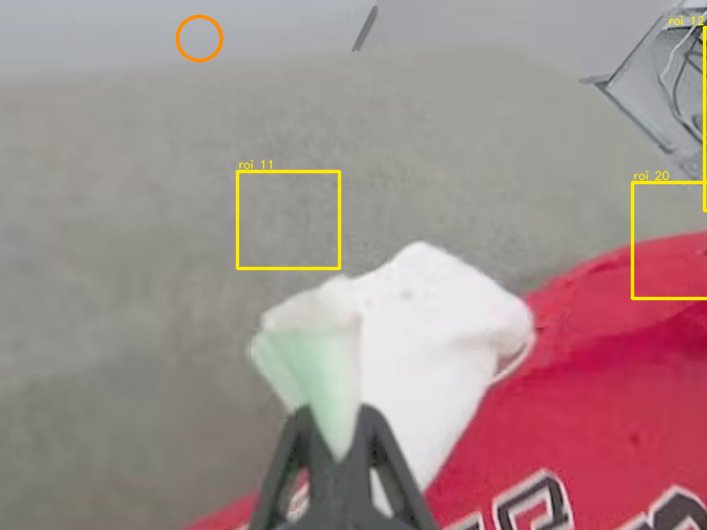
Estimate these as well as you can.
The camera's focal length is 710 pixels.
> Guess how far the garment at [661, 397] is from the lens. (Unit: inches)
Around 13.9 inches.
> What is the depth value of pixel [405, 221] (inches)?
Around 14.4 inches.
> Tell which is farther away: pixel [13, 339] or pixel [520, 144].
Pixel [520, 144].
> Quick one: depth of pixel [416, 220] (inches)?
Around 14.6 inches.
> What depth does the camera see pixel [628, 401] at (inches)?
Around 13.5 inches.
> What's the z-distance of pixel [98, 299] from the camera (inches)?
Around 10.3 inches.
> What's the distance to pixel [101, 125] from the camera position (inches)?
Around 13.1 inches.
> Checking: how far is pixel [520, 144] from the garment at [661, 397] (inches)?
Around 7.8 inches.
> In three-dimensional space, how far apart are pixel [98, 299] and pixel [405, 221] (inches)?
Around 6.4 inches.
